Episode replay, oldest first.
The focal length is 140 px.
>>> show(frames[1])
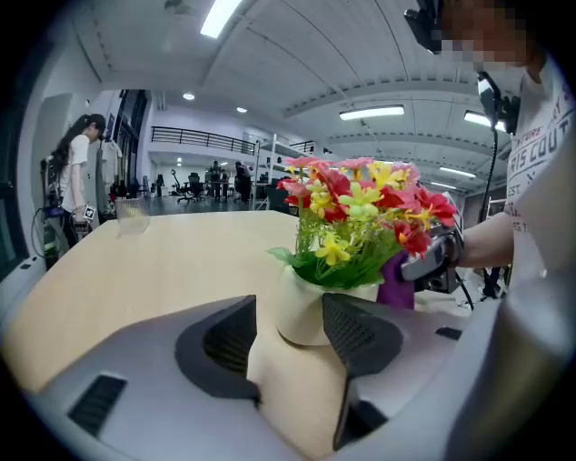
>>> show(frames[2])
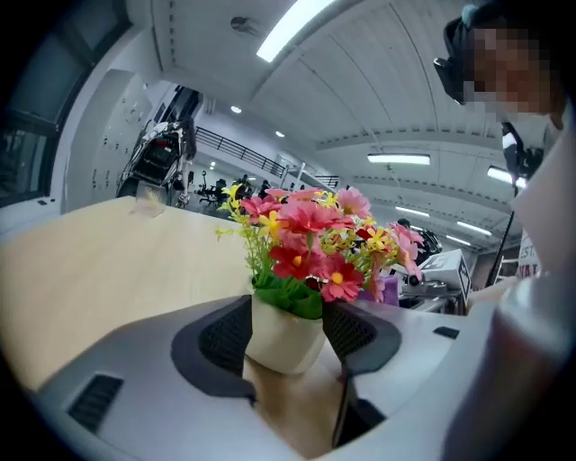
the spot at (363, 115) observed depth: 1.8 metres
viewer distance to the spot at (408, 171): 2.6 metres
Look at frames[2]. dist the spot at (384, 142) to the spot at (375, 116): 0.5 metres
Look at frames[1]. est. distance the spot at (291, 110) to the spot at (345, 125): 1.5 metres
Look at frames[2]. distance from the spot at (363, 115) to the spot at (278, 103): 1.6 metres
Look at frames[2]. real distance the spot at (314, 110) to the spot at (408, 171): 2.7 metres
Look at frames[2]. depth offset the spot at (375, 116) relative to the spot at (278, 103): -0.5 metres
